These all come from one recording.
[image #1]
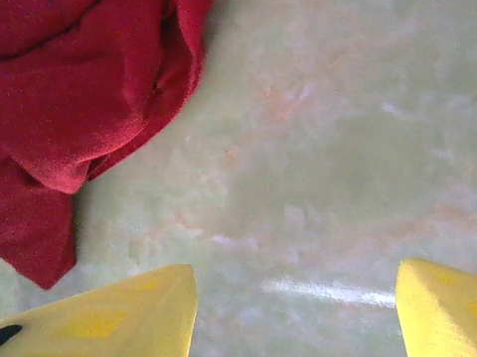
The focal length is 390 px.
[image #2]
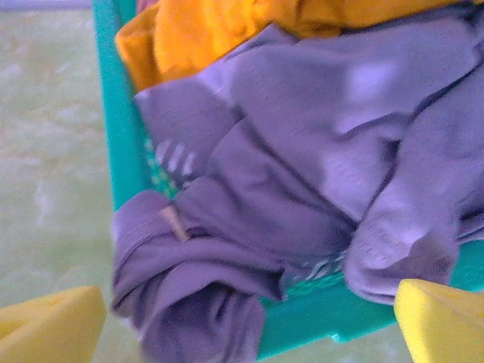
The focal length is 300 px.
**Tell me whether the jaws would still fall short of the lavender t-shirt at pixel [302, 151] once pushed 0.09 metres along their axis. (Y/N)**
N

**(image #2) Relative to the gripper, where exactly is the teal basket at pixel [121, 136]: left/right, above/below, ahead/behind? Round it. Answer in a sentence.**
The TCP reaches the teal basket at pixel [121, 136] after a tool-frame translation of 0.06 metres to the left, 0.04 metres up and 0.06 metres forward.

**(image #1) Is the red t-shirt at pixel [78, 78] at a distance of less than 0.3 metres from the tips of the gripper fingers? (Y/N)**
Y

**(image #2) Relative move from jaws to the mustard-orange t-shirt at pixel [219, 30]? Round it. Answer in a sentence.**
To bring the fingertips to the mustard-orange t-shirt at pixel [219, 30], the gripper must move 0.02 metres to the left, 0.08 metres up and 0.11 metres forward.

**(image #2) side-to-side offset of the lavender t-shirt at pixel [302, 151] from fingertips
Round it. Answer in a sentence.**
The left/right displacement of the lavender t-shirt at pixel [302, 151] relative to the tool tip is 0.02 metres to the right.

